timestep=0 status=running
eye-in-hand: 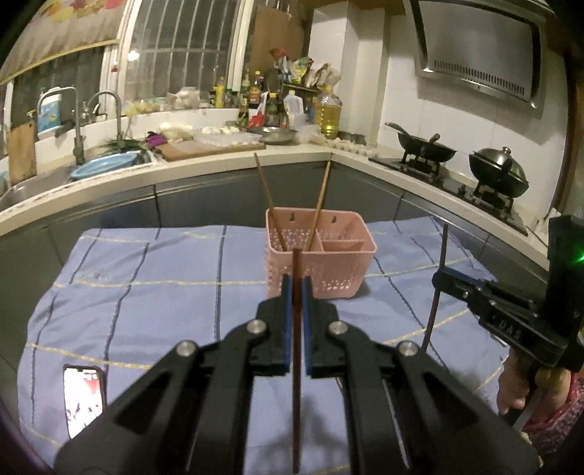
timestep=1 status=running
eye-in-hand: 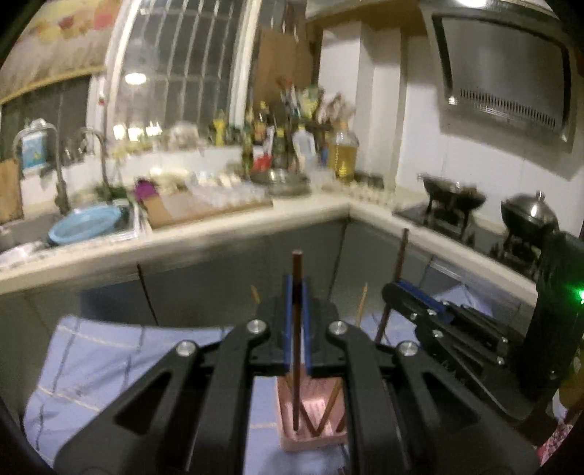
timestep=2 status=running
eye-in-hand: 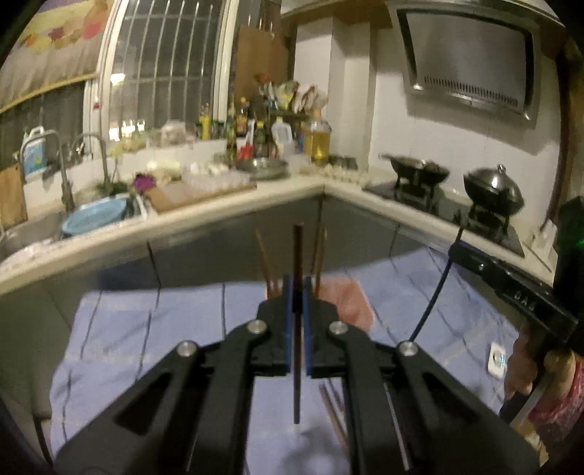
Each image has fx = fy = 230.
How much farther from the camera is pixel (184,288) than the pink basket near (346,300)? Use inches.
10.2 in
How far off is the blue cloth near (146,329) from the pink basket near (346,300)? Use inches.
15.3 in
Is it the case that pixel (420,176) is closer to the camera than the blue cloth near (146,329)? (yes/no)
no
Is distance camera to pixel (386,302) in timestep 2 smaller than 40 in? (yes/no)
yes
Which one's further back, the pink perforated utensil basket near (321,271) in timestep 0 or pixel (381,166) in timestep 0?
pixel (381,166) in timestep 0
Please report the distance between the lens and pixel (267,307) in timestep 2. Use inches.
3.7 in
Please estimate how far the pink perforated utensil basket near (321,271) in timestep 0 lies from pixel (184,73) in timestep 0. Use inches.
53.6 in
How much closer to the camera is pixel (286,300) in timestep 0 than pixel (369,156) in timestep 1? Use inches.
42.5 in
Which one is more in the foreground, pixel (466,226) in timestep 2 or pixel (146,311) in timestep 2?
pixel (146,311) in timestep 2
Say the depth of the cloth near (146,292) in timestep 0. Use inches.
11.4 in
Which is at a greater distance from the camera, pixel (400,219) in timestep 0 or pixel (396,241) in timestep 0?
pixel (400,219) in timestep 0
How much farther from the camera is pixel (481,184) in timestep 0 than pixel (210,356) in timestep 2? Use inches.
24.7 in
